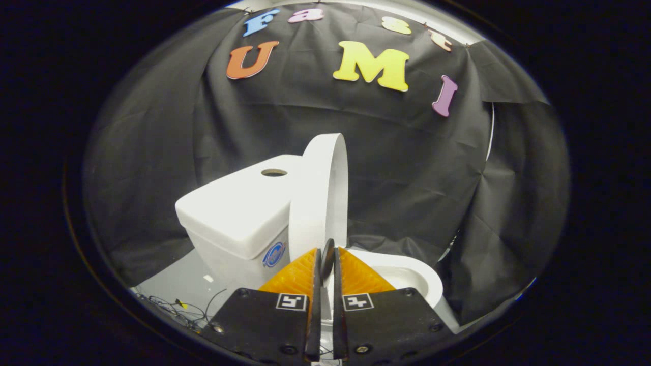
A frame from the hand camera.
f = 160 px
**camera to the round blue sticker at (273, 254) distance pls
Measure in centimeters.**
roughly 16.3cm

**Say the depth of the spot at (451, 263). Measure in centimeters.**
roughly 82.7cm

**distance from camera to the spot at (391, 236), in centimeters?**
roughly 109.7cm

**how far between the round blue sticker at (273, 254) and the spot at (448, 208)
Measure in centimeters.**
roughly 113.0cm

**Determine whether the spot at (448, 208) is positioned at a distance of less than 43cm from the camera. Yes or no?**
no

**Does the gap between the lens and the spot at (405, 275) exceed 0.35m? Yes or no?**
yes

